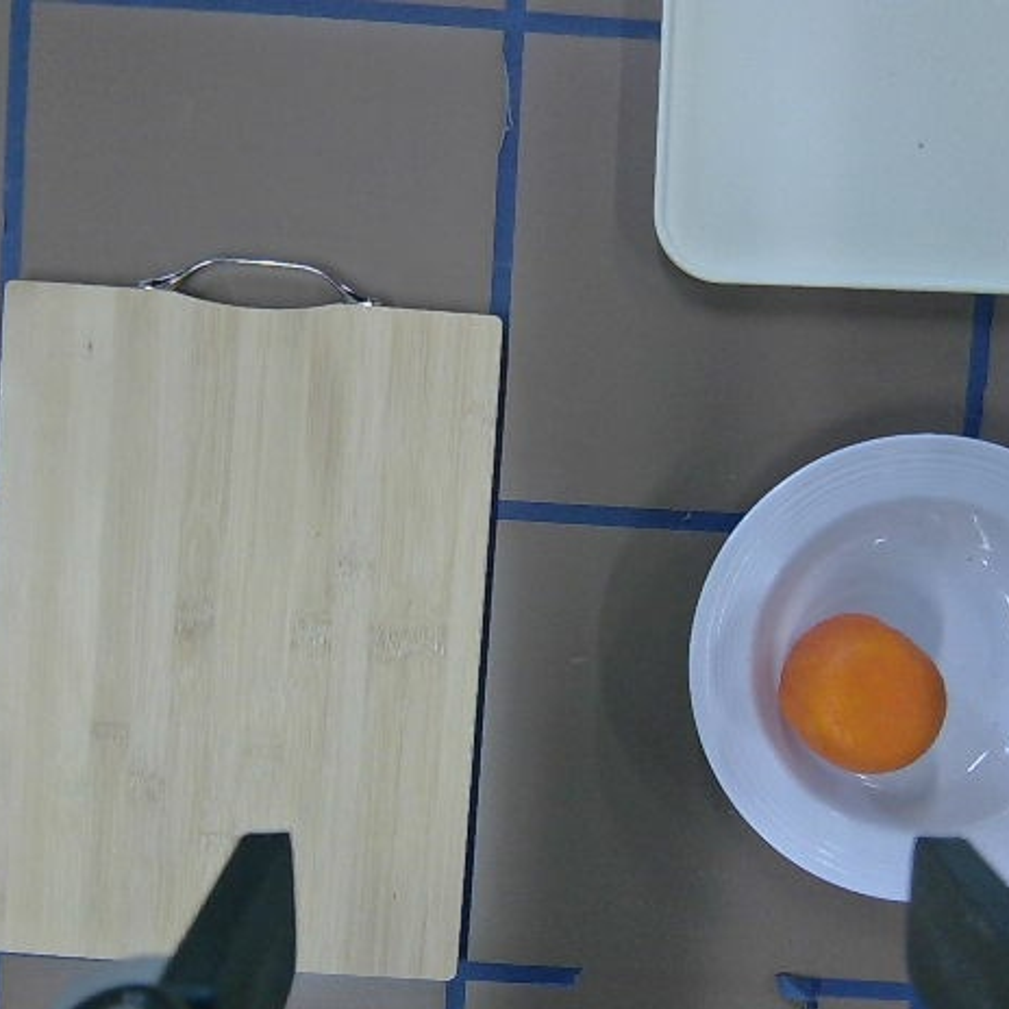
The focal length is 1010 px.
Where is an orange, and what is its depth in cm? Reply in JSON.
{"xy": [860, 690], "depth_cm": 47.2}
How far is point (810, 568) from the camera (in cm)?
48.9
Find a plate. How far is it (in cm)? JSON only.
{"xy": [953, 538], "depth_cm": 49.8}
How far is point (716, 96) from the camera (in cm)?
49.5
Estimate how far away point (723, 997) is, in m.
0.53
